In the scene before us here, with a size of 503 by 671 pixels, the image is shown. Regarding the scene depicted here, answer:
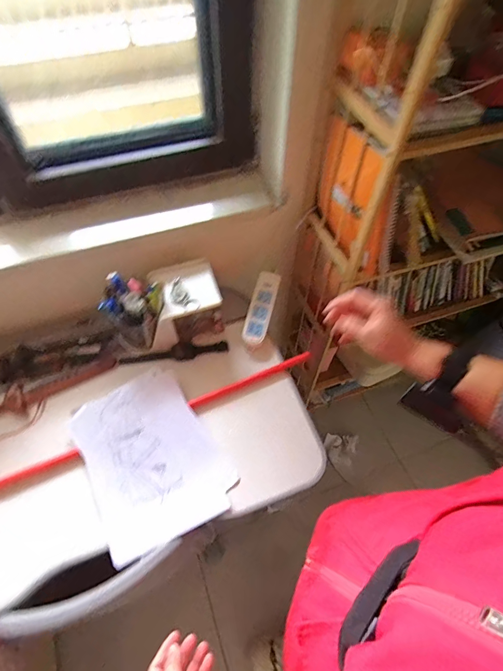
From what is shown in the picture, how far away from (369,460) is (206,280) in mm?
953

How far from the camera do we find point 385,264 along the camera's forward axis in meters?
0.749

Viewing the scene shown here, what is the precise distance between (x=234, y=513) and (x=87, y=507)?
26.1 centimetres

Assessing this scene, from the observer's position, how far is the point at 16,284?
31.15 inches

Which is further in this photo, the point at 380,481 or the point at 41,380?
the point at 380,481

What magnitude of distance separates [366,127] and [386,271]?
291 millimetres

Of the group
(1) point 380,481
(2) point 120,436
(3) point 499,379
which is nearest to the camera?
(3) point 499,379

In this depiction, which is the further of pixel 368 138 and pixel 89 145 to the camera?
pixel 89 145

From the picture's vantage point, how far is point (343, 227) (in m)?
0.767

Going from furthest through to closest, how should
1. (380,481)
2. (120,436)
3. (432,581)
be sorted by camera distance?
1. (380,481)
2. (120,436)
3. (432,581)

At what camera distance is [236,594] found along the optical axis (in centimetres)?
118.6

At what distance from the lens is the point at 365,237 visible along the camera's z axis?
69.2 centimetres

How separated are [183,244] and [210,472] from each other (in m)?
0.493

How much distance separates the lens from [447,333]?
123.1cm

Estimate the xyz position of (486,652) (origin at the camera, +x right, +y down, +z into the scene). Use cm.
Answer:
(11.2, 15.1, 17.4)

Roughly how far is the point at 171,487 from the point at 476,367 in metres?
0.536

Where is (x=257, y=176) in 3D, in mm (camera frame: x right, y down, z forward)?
(14, -369, 851)

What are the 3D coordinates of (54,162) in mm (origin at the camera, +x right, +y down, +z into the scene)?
(-411, -361, 763)

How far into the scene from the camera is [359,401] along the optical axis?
1377 millimetres

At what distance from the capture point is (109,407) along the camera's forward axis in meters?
0.722

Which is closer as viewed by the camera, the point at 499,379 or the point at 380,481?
the point at 499,379

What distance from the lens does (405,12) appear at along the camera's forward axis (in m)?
0.455

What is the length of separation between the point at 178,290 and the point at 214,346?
146 mm
